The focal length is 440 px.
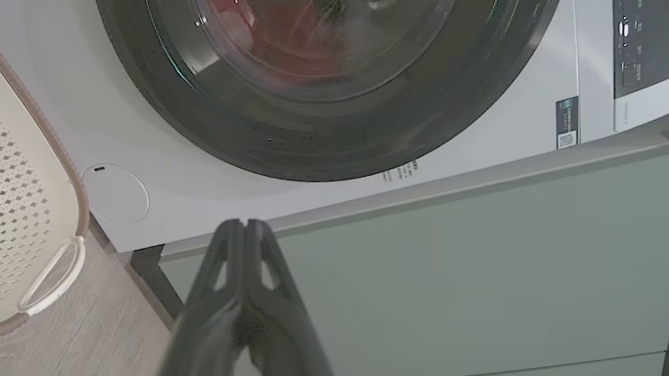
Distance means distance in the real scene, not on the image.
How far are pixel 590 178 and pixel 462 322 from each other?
31.1 cm

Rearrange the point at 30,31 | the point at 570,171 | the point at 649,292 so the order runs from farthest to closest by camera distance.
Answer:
the point at 649,292 > the point at 570,171 > the point at 30,31

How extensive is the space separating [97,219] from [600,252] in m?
0.767

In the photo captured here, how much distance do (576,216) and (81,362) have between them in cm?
73.9

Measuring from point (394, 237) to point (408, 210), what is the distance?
5.3 cm

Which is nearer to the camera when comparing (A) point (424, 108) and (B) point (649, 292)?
(A) point (424, 108)

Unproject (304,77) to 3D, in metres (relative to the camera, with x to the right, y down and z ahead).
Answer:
(-0.039, -0.137, 0.552)

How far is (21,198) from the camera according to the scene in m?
0.482

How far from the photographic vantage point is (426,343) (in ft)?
2.705

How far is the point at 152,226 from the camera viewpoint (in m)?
0.681

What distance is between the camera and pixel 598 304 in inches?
29.95

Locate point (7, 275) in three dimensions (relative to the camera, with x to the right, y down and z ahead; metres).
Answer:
(-0.353, 0.097, 0.427)

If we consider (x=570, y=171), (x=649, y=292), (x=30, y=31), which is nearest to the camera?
(x=30, y=31)

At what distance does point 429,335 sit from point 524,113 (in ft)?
1.405

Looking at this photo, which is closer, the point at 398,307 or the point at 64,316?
the point at 64,316

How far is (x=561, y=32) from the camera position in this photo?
520mm

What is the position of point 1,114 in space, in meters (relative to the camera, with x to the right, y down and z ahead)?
(-0.374, -0.083, 0.440)

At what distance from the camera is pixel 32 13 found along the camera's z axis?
0.500 meters

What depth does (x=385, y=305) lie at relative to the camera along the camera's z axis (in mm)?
769

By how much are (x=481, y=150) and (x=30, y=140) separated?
1.803 ft

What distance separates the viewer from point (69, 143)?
23.62 inches

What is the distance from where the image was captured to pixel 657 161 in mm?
617

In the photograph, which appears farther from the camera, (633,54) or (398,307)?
(398,307)
